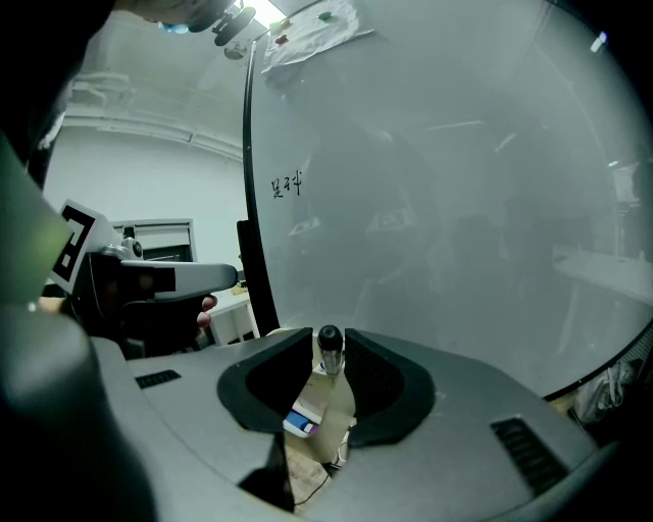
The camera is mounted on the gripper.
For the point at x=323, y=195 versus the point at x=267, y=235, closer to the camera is the point at x=323, y=195.
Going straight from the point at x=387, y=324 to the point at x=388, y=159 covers 160mm.
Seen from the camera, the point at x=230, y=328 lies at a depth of 1796mm.
